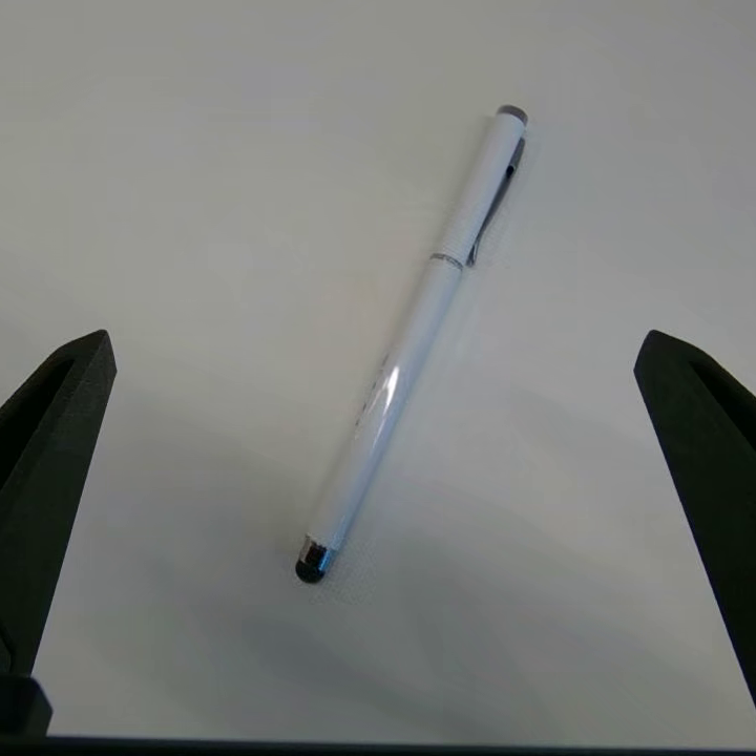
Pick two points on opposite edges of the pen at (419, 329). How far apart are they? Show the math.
Actual span ≈ 15.4 cm
Opposite edges: (305, 580), (520, 109)
Apparent span = √((520 - 305)² + (580 - 109)²) = 518 px
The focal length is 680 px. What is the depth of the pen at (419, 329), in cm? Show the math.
Distance = focal length · actual span / apparent span = 680 · 15.4 / 518 = 20.2 cm
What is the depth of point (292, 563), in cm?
18.9
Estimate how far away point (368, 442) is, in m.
0.193
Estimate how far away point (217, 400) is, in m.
0.201
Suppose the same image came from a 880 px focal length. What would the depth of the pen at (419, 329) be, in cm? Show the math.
Distance = focal length · actual span / apparent span = 880 · 15.4 / 518 = 26.2 cm
